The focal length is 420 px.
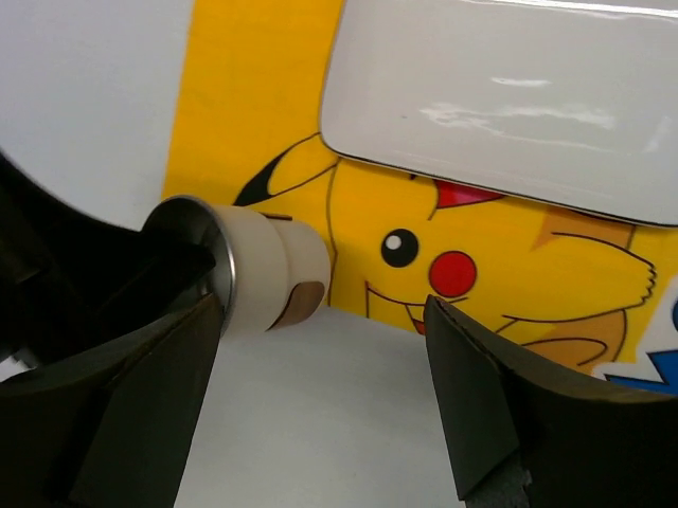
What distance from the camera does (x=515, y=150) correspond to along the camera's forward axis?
0.270 m

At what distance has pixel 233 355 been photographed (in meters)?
0.374

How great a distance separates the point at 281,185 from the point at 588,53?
0.232 m

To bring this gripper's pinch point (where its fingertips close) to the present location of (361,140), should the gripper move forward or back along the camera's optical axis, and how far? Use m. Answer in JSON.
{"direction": "forward", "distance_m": 0.147}

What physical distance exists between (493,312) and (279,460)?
0.226 metres

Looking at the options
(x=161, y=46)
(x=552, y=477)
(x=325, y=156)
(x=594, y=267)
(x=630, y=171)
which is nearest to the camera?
(x=552, y=477)

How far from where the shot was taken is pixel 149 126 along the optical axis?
1.268 ft

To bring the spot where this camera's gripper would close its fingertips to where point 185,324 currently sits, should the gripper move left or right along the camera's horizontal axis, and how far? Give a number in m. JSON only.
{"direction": "left", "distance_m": 0.037}

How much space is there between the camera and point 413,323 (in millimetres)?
317

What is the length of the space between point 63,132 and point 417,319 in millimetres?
402

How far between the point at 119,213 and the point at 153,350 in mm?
361

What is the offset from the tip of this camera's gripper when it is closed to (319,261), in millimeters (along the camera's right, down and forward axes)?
(-6, -16, 102)

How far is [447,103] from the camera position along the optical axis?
291mm

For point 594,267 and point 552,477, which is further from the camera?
point 594,267

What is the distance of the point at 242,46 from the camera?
1.144 feet

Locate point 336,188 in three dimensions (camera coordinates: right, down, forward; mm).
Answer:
(-2, -57, 330)

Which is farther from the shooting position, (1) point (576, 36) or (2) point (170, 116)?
(2) point (170, 116)

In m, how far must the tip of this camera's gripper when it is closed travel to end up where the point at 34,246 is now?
0.112

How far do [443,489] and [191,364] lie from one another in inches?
10.91

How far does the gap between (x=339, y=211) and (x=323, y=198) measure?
0.017 m

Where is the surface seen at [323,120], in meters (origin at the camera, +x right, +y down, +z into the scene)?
(-0.011, -0.101, 0.299)

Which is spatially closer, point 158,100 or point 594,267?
point 594,267

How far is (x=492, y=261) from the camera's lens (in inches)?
11.67

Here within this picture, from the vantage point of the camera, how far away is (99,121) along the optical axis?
407mm

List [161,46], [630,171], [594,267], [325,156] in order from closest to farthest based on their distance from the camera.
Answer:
[630,171], [594,267], [325,156], [161,46]

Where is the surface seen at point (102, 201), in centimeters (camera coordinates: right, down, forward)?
(-23.8, -5.9, 41.3)

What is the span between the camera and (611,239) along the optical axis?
27.1 cm
